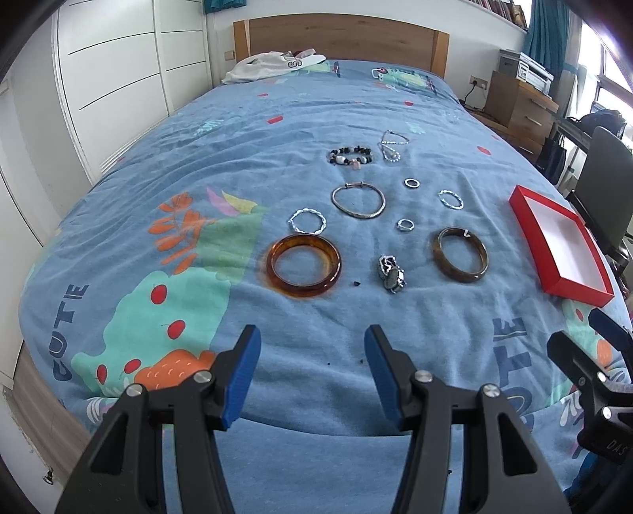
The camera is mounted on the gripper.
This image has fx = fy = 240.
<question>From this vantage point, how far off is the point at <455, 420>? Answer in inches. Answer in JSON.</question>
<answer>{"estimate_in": 2.4}</answer>
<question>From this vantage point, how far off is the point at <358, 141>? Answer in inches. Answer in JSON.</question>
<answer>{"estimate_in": 15.8}</answer>
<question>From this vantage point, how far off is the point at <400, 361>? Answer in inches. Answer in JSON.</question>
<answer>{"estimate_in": 3.3}</answer>
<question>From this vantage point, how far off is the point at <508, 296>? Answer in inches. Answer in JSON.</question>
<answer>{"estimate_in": 8.2}</answer>
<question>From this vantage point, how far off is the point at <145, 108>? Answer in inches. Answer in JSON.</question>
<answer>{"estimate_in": 33.8}</answer>
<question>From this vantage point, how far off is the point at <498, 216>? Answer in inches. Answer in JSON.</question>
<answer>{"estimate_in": 11.2}</answer>
